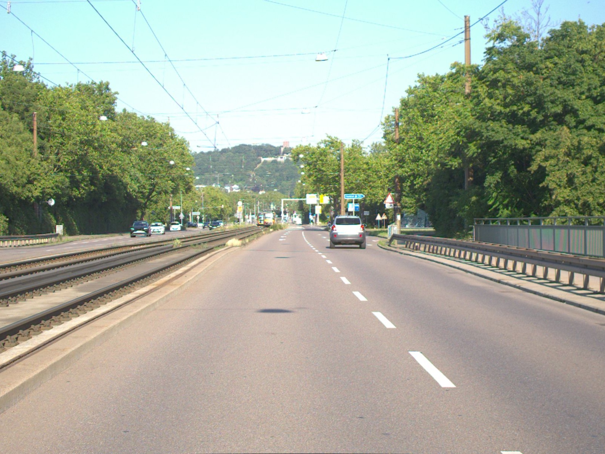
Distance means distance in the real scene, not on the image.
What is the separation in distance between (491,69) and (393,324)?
159 ft

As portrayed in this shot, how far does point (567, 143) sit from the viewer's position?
5685cm

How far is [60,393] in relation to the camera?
10786 millimetres

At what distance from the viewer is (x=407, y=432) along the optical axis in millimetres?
9102

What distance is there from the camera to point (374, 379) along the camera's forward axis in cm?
1188

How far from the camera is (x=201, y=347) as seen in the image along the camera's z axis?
14.5 m

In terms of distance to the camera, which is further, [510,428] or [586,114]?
[586,114]

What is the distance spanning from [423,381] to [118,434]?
3.72 metres

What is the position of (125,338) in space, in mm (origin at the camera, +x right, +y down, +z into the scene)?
(-2093, 1310, 15290)

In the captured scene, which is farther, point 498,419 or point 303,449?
point 498,419

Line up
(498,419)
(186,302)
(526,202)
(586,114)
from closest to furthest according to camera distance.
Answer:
(498,419) < (186,302) < (586,114) < (526,202)

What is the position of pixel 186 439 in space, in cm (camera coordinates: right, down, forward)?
(-79, 142, 876)

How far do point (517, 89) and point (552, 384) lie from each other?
4935 centimetres

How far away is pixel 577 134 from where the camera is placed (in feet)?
186

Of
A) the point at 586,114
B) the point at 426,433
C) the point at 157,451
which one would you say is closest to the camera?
the point at 157,451

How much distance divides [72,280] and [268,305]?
654 centimetres

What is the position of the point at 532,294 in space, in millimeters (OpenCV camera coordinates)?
(4478, 1293, 25216)

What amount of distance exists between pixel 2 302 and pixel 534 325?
815cm

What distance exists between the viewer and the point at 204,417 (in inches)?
381

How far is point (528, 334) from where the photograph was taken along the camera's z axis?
1656 cm

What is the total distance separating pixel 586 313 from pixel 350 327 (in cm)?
520

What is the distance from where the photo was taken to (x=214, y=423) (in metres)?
9.45

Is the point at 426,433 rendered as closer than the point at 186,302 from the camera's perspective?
Yes
